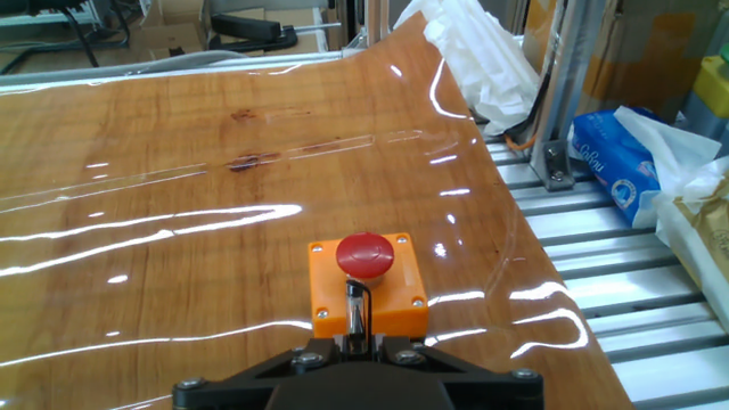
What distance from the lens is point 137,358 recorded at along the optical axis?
386mm

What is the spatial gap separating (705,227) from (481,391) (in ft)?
1.283

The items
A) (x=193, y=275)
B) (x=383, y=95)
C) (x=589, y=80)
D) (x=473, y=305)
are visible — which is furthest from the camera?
(x=383, y=95)

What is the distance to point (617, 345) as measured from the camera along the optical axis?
392 mm

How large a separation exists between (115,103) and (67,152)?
4.17 inches

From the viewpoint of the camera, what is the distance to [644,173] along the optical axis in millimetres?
474

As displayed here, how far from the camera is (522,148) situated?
1.839ft

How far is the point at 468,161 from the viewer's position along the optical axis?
0.559 meters

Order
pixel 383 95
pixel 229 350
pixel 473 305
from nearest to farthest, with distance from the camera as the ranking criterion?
pixel 229 350 < pixel 473 305 < pixel 383 95

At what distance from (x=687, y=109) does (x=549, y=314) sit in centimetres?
34.2

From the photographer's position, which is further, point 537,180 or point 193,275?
point 537,180

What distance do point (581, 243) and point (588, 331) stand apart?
9.9cm

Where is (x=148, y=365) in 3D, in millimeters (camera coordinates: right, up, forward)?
(-162, -121, 381)

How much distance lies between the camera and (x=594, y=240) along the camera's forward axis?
473 mm

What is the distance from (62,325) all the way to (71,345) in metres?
0.025

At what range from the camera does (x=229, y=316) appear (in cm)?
41.2

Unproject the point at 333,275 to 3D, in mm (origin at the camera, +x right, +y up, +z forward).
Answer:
(-24, -52, 356)

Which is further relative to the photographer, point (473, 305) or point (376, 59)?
point (376, 59)

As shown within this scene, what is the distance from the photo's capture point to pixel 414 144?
0.584m

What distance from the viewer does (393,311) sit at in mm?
336

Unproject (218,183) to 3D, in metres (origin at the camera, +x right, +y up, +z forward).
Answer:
(-0.156, 0.017, 0.535)

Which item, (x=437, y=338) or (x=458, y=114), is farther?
(x=458, y=114)

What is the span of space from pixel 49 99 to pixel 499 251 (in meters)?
0.594
